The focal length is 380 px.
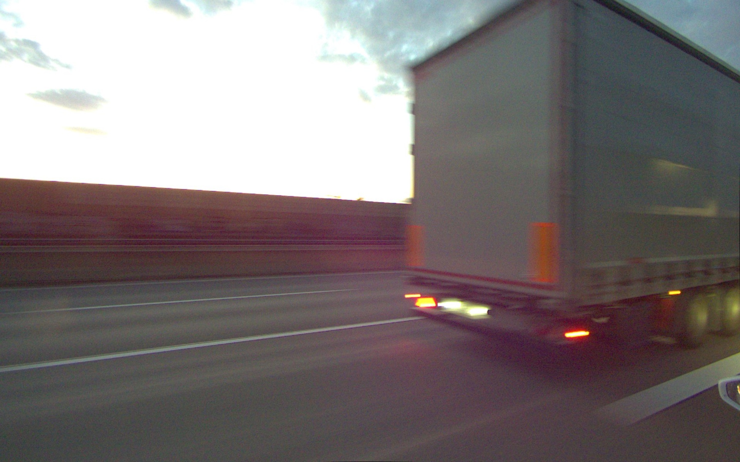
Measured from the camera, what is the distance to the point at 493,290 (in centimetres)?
309

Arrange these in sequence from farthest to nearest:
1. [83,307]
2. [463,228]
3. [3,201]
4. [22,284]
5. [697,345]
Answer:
1. [3,201]
2. [22,284]
3. [83,307]
4. [697,345]
5. [463,228]

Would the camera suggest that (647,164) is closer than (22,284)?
Yes

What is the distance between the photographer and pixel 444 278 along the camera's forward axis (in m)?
2.82

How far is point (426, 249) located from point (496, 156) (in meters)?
0.93

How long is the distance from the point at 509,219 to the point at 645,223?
2.29 meters

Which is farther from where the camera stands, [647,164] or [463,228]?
[647,164]

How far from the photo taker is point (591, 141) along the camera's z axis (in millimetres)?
3732

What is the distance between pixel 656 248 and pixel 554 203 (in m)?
2.08

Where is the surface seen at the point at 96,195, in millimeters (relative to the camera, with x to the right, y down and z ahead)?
(-21038, -2840, 28852)

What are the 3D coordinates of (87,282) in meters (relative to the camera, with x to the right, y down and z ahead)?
(-8.02, 1.31, 10.67)

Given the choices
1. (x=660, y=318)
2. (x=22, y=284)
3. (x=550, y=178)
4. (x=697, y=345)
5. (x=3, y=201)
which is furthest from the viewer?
(x=3, y=201)

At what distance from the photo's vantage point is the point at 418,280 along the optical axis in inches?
117

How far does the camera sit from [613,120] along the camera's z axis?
13.1ft

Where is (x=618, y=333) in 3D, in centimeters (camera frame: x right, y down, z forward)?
(271, 106, 419)

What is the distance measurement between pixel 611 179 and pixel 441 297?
2.44 meters

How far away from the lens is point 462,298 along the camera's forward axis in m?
2.89

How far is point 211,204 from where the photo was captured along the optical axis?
33.0m

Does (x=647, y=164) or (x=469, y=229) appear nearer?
(x=469, y=229)

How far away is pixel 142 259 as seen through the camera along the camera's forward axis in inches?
452

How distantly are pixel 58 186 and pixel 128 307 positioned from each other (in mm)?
27566

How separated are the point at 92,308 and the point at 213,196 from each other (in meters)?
27.5

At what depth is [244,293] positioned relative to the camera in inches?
367
